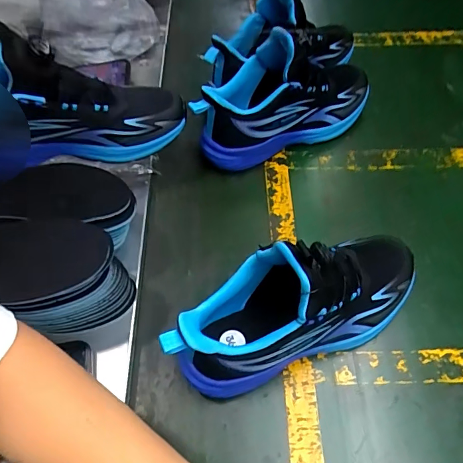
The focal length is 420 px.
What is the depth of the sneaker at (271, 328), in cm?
41.0
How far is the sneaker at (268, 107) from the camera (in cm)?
58.5
